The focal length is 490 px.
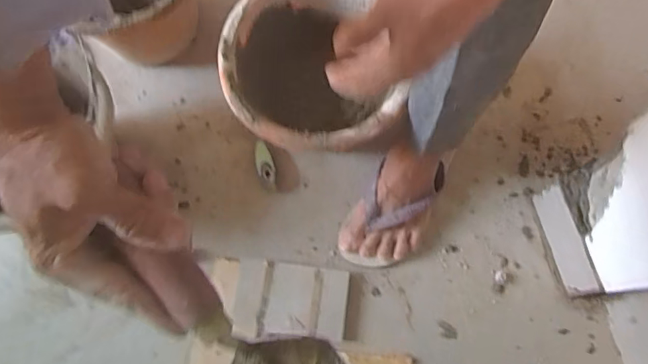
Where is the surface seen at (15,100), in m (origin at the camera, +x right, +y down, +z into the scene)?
(-0.161, -0.042, 0.258)

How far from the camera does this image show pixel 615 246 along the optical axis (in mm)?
515

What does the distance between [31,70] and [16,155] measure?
5.0 centimetres

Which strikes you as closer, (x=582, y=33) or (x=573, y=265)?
(x=573, y=265)

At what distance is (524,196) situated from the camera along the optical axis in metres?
0.715

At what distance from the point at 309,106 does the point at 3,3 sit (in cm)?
48.7

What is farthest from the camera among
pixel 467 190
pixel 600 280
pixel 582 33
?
pixel 582 33

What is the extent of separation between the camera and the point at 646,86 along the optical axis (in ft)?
2.473

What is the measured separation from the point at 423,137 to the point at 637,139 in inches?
8.75

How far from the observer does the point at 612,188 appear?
517mm

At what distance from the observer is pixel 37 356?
0.662 m

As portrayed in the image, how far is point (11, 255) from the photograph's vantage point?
72.6cm

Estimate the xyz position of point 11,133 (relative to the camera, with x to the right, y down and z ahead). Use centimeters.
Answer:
(-15.9, -2.5, 25.1)

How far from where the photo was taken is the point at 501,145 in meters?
0.736

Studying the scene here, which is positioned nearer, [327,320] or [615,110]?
[327,320]

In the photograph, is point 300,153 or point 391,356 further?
point 300,153

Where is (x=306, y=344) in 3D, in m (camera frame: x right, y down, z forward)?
(-0.011, 0.107, 0.317)

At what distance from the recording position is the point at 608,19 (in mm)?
798

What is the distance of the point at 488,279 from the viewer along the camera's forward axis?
0.683 metres

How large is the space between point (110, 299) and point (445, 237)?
517 millimetres

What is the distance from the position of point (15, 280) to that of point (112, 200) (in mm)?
579

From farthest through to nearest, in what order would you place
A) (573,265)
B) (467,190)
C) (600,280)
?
1. (467,190)
2. (573,265)
3. (600,280)

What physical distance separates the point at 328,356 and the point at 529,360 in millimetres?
455
